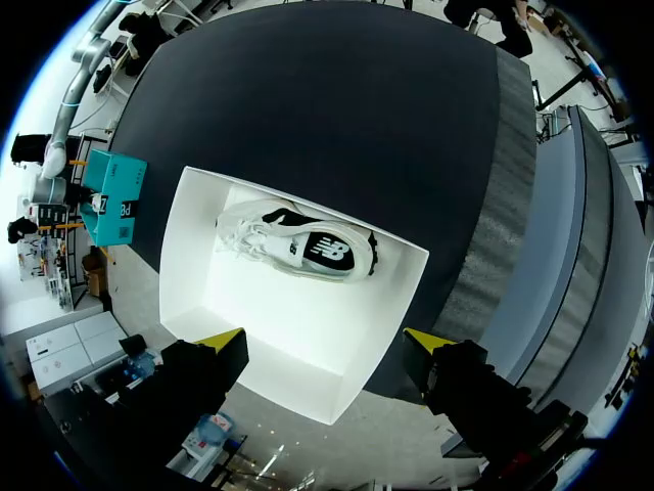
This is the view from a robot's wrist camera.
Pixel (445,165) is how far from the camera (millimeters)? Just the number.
327
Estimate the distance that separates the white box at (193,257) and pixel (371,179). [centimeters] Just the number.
37.5
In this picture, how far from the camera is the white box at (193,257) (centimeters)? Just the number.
38.1
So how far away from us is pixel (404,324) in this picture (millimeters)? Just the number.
366
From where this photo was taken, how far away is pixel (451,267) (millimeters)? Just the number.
341
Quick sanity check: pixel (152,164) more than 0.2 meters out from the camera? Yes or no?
yes
